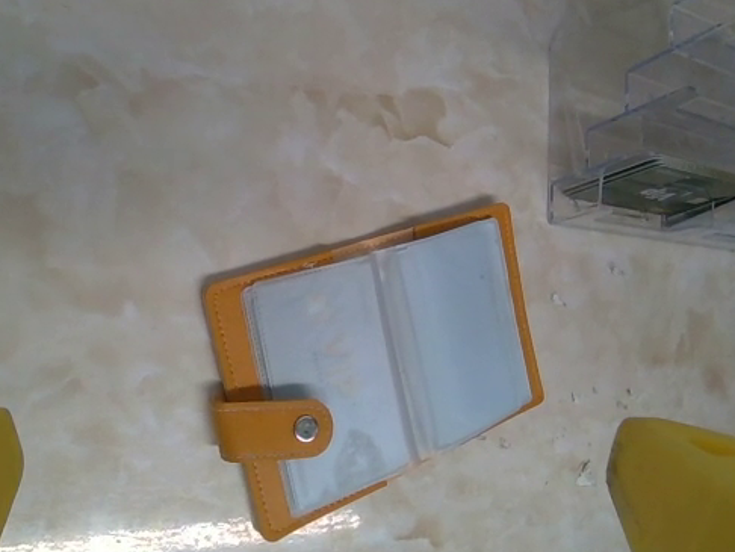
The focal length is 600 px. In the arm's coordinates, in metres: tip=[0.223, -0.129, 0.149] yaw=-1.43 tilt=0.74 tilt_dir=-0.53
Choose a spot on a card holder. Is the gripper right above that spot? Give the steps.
Card holder: pixel (386, 342)
Going straight down, the gripper lands at: (126, 353)
Offset right in the image ≈ 0.105 m
Offset up in the image ≈ 0.000 m
Image right, in the arm's axes = (cos(yaw), sin(yaw)) = (cos(-1.43), sin(-1.43)) = (0.140, -0.990)
Image up, in the arm's axes = (-sin(yaw), cos(yaw)) = (0.990, 0.140)
Move = offset right × image right + offset up × image up = 0.105 × (0.140, -0.990) + 0.000 × (0.990, 0.140) = (0.015, -0.104) m
New position = tip + move = (0.223, -0.129) + (0.015, -0.104) = (0.238, -0.233) m
Distance to move = √(0.015² + (-0.104)²) = 0.105 m
Lined up (within 0.02 m)? 0.105 ≥ 0.02, so no
